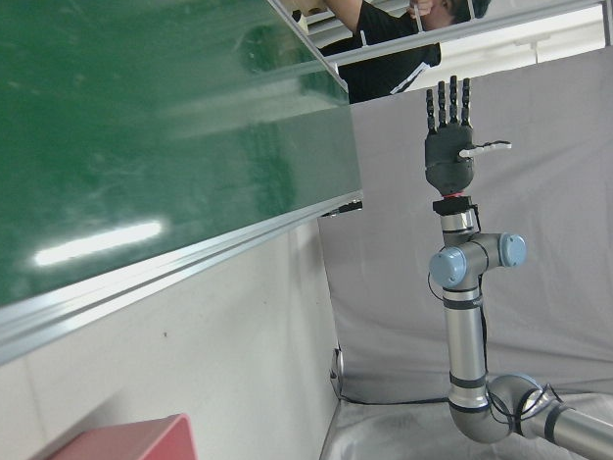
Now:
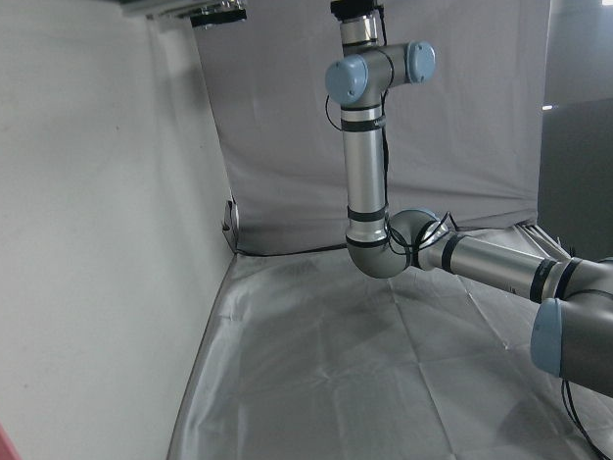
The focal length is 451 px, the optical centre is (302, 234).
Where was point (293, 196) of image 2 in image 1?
[395, 347]
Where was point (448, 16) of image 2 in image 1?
[537, 196]
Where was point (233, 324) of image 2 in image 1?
out of view
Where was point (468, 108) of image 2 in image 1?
[563, 274]
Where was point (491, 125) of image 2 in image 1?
[588, 290]
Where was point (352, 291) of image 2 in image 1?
[450, 452]
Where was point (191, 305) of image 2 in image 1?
[303, 450]
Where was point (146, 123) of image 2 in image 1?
[281, 296]
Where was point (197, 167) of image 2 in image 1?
[313, 321]
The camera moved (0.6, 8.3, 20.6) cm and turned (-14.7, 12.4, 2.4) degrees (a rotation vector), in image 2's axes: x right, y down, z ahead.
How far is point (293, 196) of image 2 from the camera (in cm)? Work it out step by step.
Same point in image 1: (395, 347)
Lens distortion: small
Corrected for the turn = (395, 347) rotated by (14.7, -12.4, -2.4) degrees = (296, 226)
Parallax in y = 226 - 196 = 30 px
Pixels from centre = 226 - 234 = -8 px
Depth = (focal length · move down - pixels from centre · move ahead) / parallax = (451 · 8.3 - (-8) · 20.6) / 30 = (3743.3 - (-164.8)) / 30 = 3908.1 / 30 = 130.3 cm
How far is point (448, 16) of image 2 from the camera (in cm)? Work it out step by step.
Same point in image 1: (537, 196)
Lens distortion: small
Corrected for the turn = (537, 196) rotated by (14.7, -12.4, -2.4) degrees = (429, 75)
Parallax in y = 75 - 16 = 59 px
Pixels from centre = 75 - 234 = -159 px
Depth = (focal length · move down - pixels from centre · move ahead) / parallax = (451 · 8.3 - (-159) · 20.6) / 59 = (3743.3 - (-3275.4)) / 59 = 7018.7 / 59 = 119.0 cm
